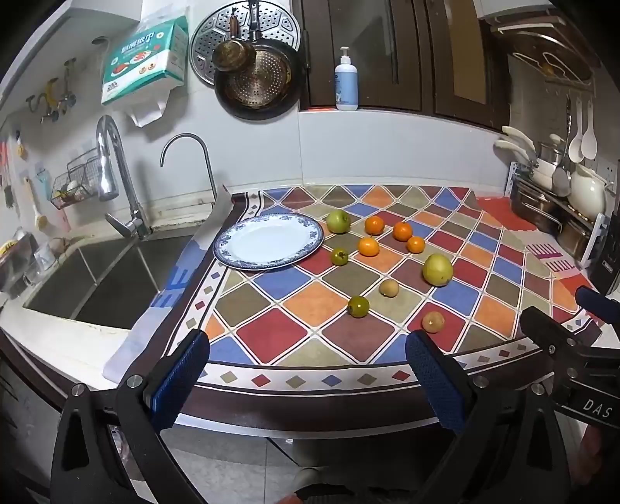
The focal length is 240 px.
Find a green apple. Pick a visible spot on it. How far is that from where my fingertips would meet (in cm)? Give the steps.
Where the fingertips would meet: pixel (306, 325), depth ~ 13.1 cm
Green apple: pixel (339, 221), depth ~ 45.9 cm
Forward = object depth - fingertip depth = 45.9 - 13.1 = 32.8 cm
Right of the fingertips ~ 6.3 cm
Down from the fingertips ~ -11.7 cm
Total distance = sqrt(forward**2 + right**2 + down**2) = sqrt(32.8**2 + 6.3**2 + (-11.7)**2) = 35.4 cm
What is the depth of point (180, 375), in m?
0.07
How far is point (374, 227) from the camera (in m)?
0.46
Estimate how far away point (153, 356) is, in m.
0.25
